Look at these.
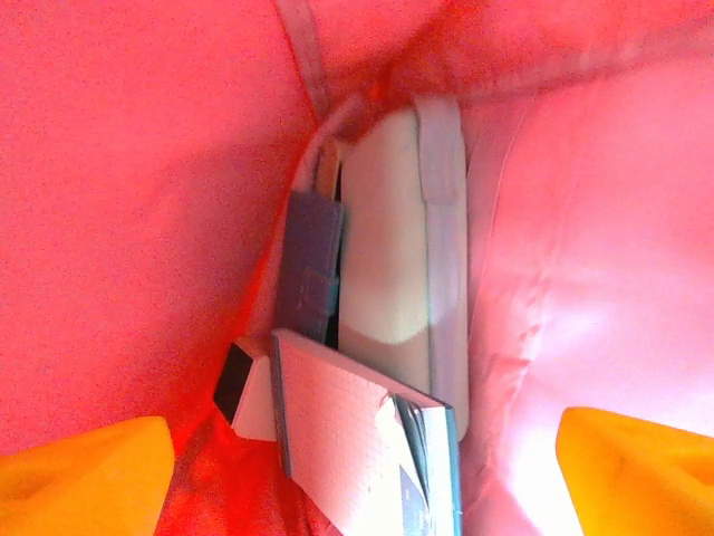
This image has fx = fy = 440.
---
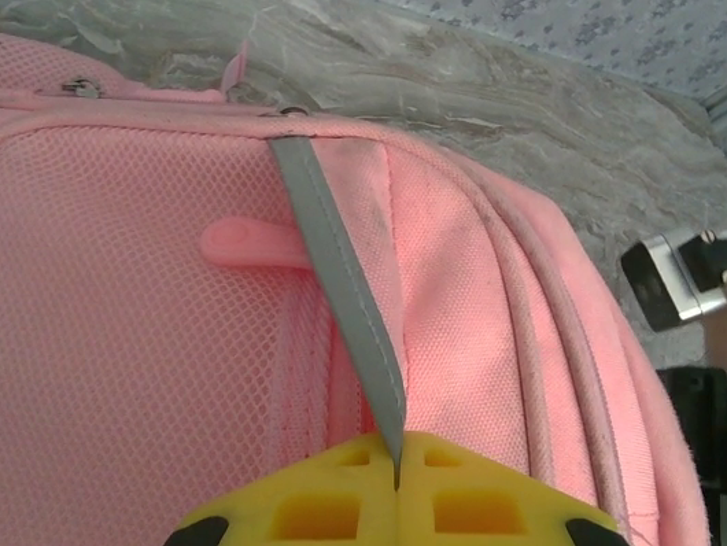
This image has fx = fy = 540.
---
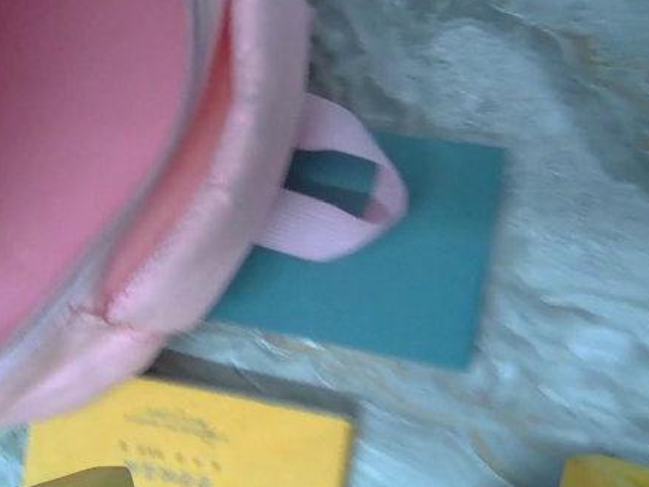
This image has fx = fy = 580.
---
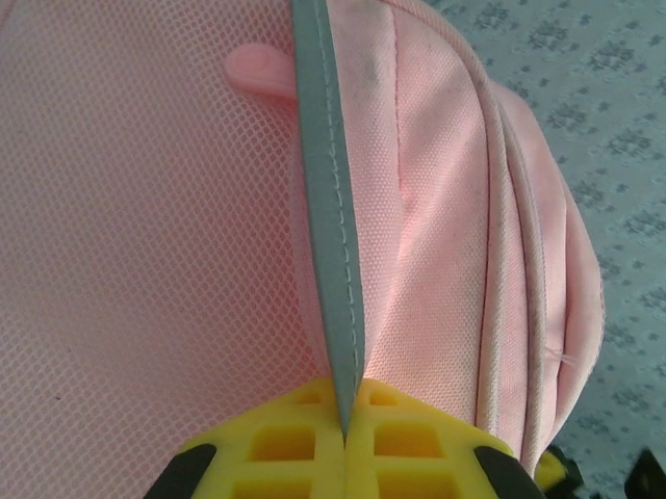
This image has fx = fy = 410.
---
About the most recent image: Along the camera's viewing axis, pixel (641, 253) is 57.9cm out.
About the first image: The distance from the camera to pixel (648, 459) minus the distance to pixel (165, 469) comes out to -2.5cm.
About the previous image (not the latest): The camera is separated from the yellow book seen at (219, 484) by 24.1cm.
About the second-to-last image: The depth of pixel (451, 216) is 23.4cm.
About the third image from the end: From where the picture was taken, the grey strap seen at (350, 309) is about 9.8cm away.
